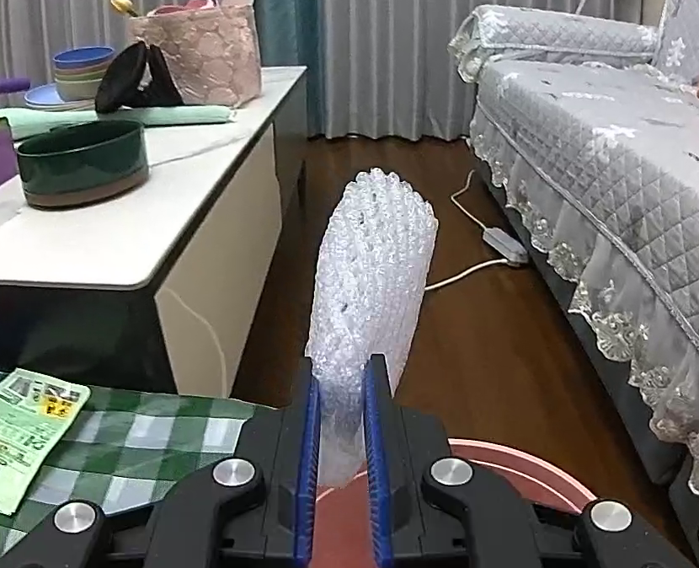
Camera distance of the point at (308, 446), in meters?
0.091 m
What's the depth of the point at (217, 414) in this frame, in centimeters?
36.3 cm
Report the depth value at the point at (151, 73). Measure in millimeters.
690 mm
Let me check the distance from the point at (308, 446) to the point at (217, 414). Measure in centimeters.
29.4 cm
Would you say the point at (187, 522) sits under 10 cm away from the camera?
Yes
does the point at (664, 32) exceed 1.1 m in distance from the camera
Yes
